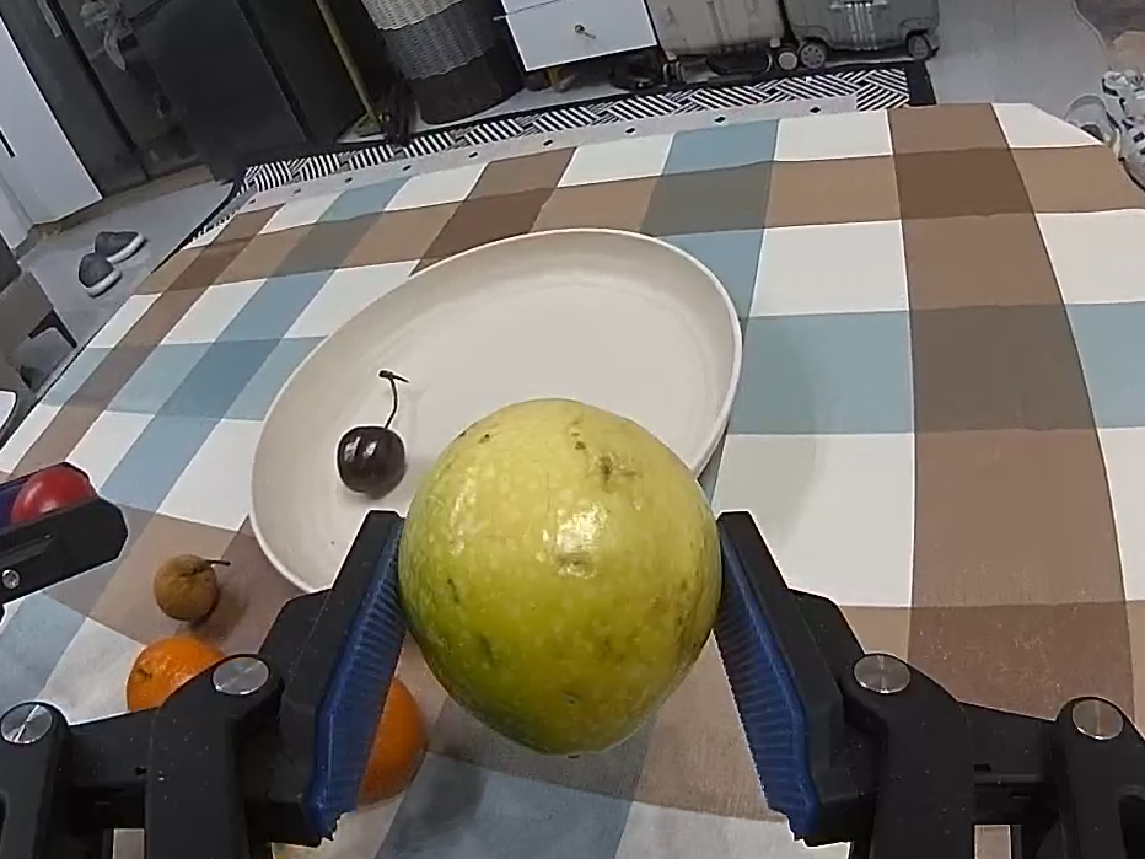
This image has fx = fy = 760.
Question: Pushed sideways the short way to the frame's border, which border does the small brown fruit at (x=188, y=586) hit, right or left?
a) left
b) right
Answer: a) left

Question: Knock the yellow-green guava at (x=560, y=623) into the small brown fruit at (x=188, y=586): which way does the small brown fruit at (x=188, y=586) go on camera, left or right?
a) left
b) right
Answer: a) left

